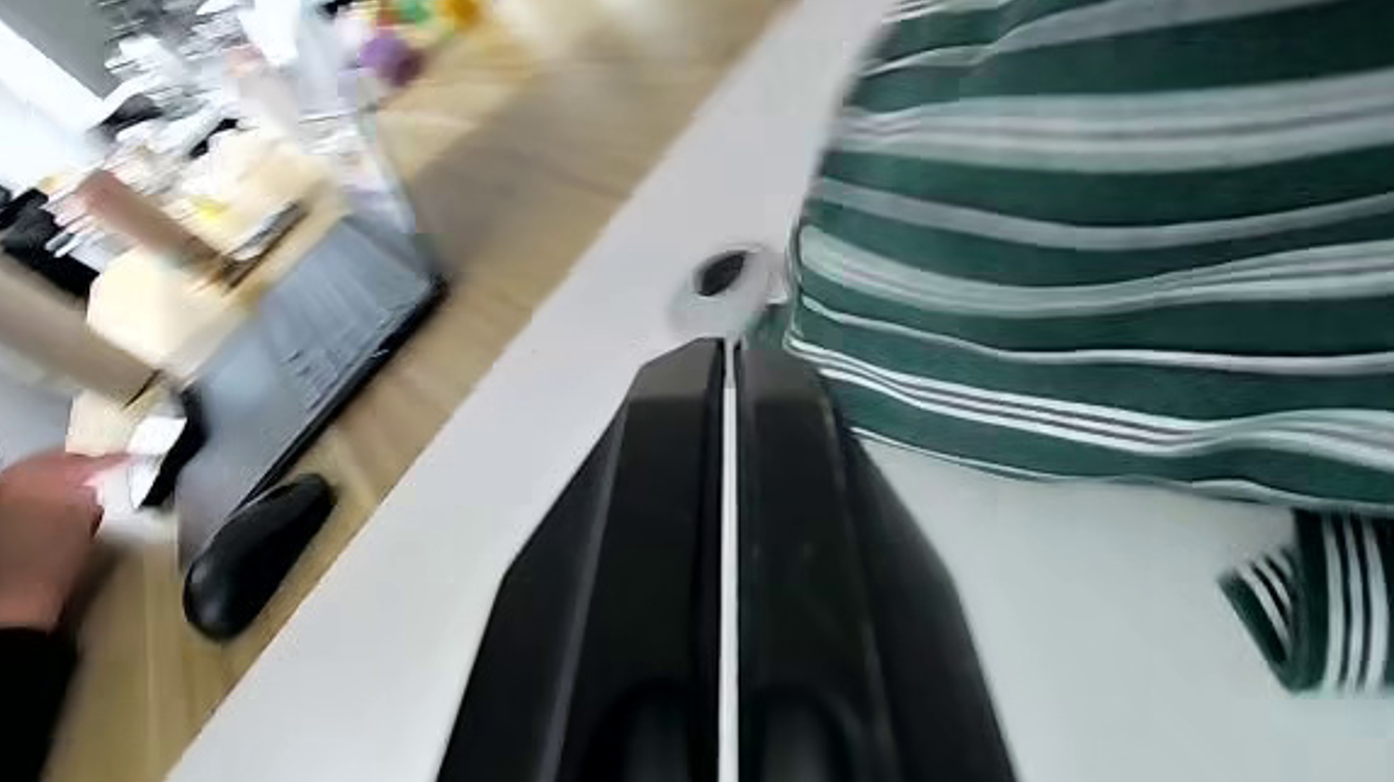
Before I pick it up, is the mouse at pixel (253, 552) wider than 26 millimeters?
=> yes
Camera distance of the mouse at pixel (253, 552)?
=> 41 centimeters
